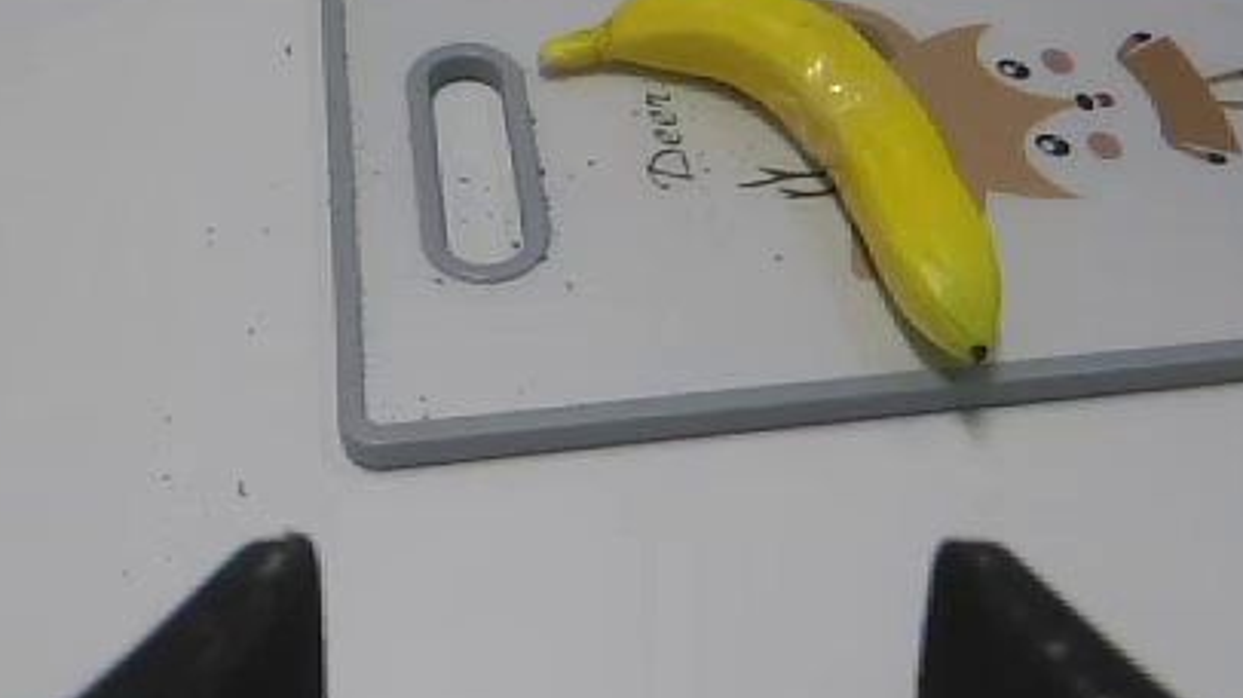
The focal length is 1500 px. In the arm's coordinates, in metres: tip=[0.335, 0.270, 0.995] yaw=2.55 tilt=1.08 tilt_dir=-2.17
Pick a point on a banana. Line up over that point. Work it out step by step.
Banana: at (834, 127)
Spot straight below the gripper: below the image
Gap right in the image: about 0.075 m
Gap up in the image: about 0.272 m
Image right, in the arm's axes = (cos(yaw), sin(yaw)) = (cos(2.55), sin(2.55)) = (-0.830, 0.558)
Image up, in the arm's axes = (-sin(yaw), cos(yaw)) = (-0.558, -0.830)
Move = gap right * image right + gap up * image up = 0.075 * (-0.830, 0.558) + 0.272 * (-0.558, -0.830) = (-0.214, -0.184) m
Goal = tip + move = (0.335, 0.270) + (-0.214, -0.184) = (0.121, 0.086) m
Distance to move = sqrt((-0.214)^2 + (-0.184)^2) = 0.282 m
Lined up before moving (within 0.02 m)? 0.282 >= 0.02, so no
